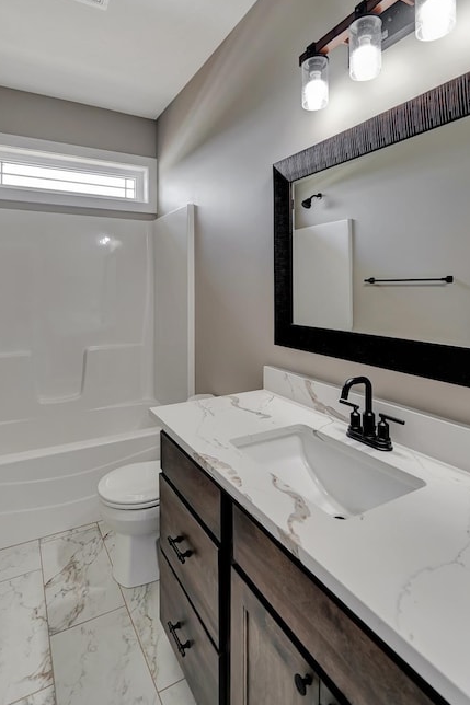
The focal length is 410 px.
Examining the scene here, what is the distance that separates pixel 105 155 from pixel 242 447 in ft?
8.01

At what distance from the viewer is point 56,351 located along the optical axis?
2.80 metres

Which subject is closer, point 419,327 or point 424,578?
point 424,578

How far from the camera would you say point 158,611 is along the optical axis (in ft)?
5.97

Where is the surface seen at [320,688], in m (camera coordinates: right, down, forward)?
(0.14, 0.56, 0.82)

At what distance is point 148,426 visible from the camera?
119 inches

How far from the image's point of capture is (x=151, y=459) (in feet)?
8.56

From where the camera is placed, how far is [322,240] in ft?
4.73

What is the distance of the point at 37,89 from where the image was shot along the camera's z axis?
7.82 ft

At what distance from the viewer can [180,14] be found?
66.3 inches

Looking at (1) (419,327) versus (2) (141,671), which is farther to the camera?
(2) (141,671)

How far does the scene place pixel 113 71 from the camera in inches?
85.7

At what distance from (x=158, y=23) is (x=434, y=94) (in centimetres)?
150

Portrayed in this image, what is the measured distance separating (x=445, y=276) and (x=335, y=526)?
673 millimetres

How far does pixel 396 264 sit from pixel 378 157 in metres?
0.34

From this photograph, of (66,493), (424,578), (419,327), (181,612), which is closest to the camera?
(424,578)

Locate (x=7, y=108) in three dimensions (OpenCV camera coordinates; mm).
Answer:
(-1490, -1598, 2383)

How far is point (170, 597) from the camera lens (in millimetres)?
1500

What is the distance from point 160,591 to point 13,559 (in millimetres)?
951

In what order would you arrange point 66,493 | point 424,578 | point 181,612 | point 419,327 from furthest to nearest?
point 66,493, point 181,612, point 419,327, point 424,578

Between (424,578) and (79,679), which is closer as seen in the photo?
(424,578)

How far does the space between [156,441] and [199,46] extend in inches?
89.6

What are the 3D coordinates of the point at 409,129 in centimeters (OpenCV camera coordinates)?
(49, -63, 107)
